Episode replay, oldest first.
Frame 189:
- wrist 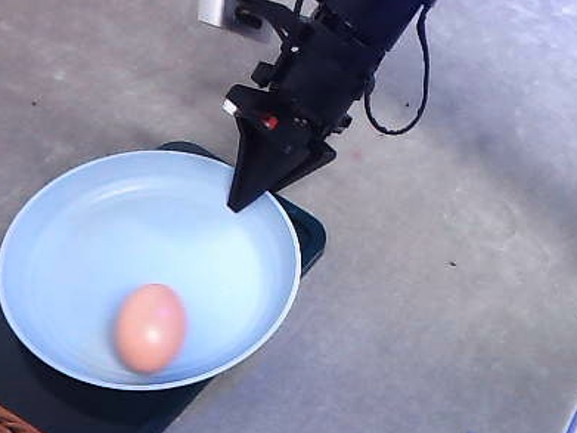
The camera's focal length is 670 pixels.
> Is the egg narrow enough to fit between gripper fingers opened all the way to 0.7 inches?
no
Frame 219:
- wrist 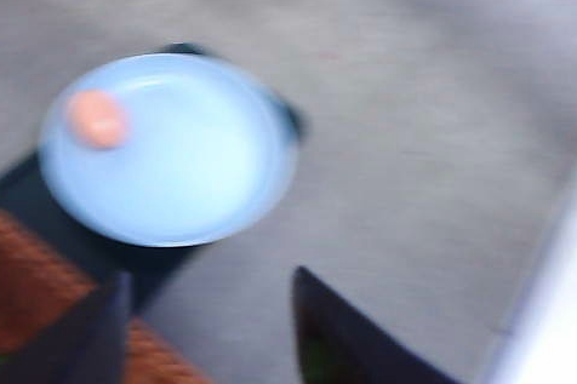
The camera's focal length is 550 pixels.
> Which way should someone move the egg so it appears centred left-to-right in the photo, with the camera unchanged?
right
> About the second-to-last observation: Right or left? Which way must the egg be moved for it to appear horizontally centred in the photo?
right
